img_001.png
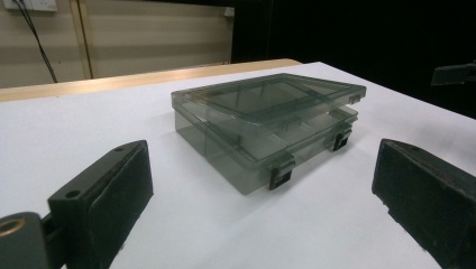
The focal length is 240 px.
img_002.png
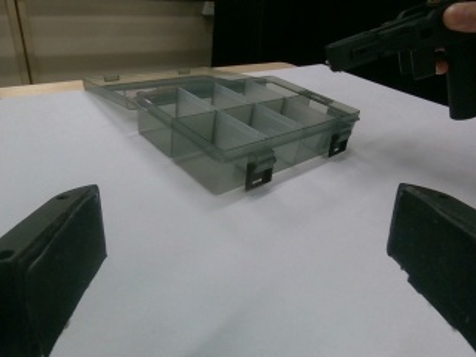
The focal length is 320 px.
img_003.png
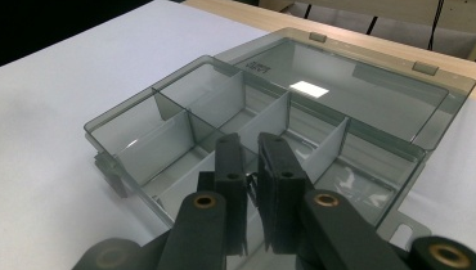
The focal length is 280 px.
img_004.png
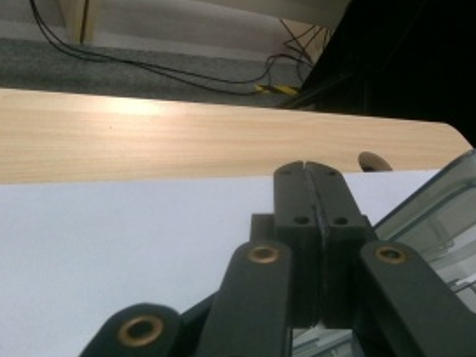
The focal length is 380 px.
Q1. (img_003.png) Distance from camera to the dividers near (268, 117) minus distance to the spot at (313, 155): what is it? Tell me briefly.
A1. Around 3.7cm, I think.

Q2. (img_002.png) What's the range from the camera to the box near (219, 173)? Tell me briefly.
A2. 24.1cm from the camera.

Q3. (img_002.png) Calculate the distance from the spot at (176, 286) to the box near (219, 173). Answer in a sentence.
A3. I get 9.2cm.

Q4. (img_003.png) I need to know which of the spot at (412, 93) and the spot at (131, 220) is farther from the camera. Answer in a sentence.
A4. My answer is the spot at (412, 93).

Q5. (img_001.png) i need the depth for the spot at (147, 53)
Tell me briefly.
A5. 152.0cm or so.

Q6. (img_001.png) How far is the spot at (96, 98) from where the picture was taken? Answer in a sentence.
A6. It's about 32.6cm away.

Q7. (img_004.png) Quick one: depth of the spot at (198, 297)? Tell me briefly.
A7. About 21.1cm from the camera.

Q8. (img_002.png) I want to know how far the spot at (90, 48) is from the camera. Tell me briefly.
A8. Estimated at 143.7cm.

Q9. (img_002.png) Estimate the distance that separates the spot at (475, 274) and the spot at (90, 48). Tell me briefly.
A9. 166.9cm or so.

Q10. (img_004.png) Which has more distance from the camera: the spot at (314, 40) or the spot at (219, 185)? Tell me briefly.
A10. Looks like the spot at (314, 40).

